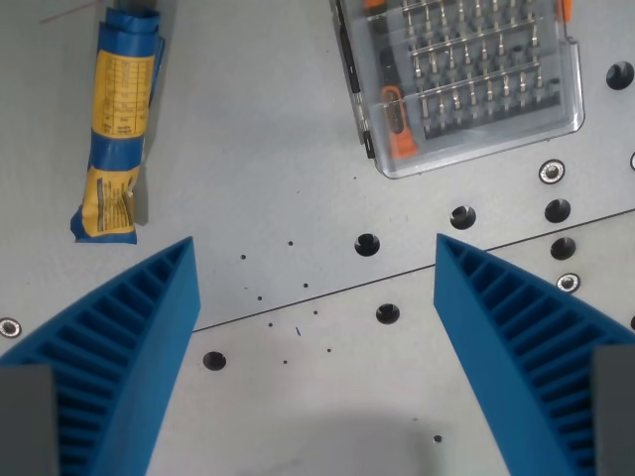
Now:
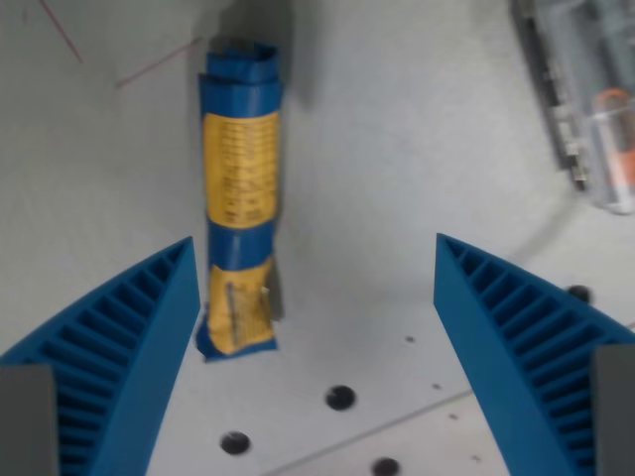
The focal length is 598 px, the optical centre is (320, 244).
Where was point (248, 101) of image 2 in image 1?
[129, 44]
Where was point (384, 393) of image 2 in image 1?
[220, 298]
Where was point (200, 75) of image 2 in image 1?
[100, 23]
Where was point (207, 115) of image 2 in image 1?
[100, 52]
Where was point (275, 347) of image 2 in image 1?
[135, 242]
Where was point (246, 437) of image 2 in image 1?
hidden
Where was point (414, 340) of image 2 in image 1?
[245, 257]
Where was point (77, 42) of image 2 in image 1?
out of view
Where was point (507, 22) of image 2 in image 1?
[328, 28]
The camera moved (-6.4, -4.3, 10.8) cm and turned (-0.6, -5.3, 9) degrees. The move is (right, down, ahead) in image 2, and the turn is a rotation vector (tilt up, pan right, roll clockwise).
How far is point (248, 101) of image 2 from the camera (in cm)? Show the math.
In image 1: (129, 44)
Lens distortion: small
With the camera's turn undone = (129, 44) rotated by (0.6, 5.3, -9) degrees = (159, 70)
Parallax in x = 159 - 248 = -89 px
Pixels from centre = 159 - 320 = -161 px
Depth = (focal length · move right - pixels from centre · move ahead) / parallax = (598 · (-6.4) - (-161) · 10.8) / (-89) = (-3827.2 - (-1738.8)) / (-89) = -2088.4 / (-89) = 23.5 cm
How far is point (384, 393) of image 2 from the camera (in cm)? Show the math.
In image 1: (220, 298)
Lens distortion: small
With the camera's turn undone = (220, 298) rotated by (0.6, 5.3, -9) degrees = (285, 302)
Parallax in x = 285 - 384 = -99 px
Pixels from centre = 285 - 320 = -35 px
Depth = (focal length · move right - pixels from centre · move ahead) / parallax = (598 · (-6.4) - (-35) · 10.8) / (-99) = (-3827.2 - (-378)) / (-99) = -3449.2 / (-99) = 34.8 cm
